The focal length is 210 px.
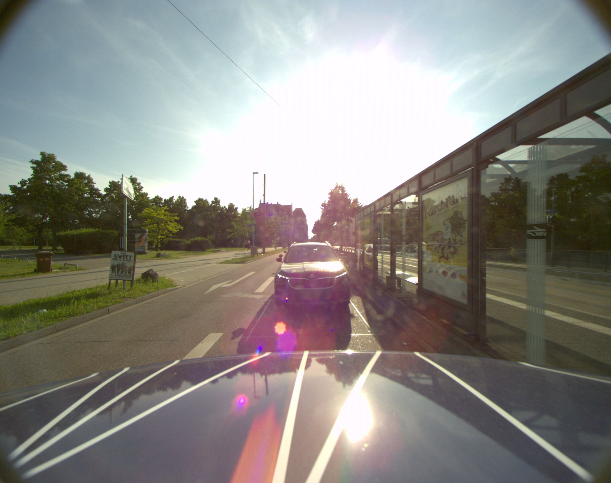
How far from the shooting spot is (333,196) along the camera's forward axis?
16962 millimetres

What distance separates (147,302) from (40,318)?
6.31ft

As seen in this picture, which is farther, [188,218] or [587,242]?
[188,218]

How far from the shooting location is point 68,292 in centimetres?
680

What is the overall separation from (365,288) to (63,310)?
783 centimetres

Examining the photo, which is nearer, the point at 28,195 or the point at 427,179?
the point at 427,179

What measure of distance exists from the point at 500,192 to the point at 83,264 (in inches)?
849

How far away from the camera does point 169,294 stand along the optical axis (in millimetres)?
7094

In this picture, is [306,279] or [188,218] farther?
[188,218]

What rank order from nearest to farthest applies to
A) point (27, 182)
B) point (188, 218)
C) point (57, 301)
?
1. point (57, 301)
2. point (27, 182)
3. point (188, 218)

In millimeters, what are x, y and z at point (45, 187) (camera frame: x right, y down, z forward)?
(-37460, -8119, 30744)

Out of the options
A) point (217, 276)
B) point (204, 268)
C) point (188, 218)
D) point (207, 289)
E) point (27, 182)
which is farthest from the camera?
point (188, 218)

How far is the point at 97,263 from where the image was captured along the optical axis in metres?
14.9

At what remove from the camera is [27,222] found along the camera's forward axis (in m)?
33.2

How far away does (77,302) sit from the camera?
5703 millimetres

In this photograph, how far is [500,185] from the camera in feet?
13.0

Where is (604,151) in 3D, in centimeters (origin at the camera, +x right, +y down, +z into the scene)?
(364, -112, 262)

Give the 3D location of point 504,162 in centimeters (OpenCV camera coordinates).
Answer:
(208, -86, 226)

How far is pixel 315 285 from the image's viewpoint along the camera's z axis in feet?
14.3

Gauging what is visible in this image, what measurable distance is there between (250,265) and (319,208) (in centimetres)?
672

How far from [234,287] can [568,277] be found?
14.0 m

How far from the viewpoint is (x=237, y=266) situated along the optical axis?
594 inches

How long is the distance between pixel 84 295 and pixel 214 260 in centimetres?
1222
